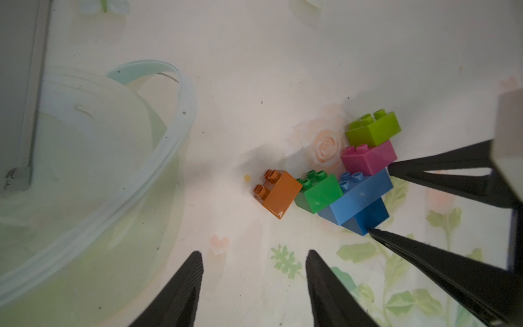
| the brown brick at (x=278, y=194) sideways distance from gripper | right by 2cm |
| the translucent round tub at (x=181, y=113) ahead of fingertips along the gripper's axis | 11cm |
| left/right shift for the translucent round tub at (x=181, y=113) | left by 7cm |
| Vertical TCP aim correction toward the translucent round tub at (x=181, y=113) (wrist cam) | up |
| fingers to the brown brick at (x=278, y=194) forward along the tool axis | 6cm |
